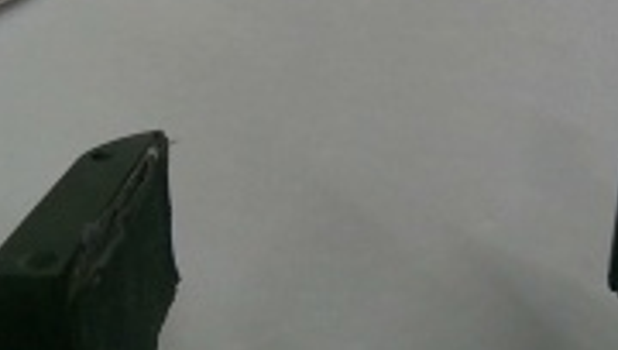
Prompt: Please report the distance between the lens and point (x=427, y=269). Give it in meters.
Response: It's about 0.126 m away.

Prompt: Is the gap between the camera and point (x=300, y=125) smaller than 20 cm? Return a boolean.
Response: true

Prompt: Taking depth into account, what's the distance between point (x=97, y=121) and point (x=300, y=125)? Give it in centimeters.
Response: I get 3.7 cm.

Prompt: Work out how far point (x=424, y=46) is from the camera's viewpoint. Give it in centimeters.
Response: The depth is 14.5 cm.

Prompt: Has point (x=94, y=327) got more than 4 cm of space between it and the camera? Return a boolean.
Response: true

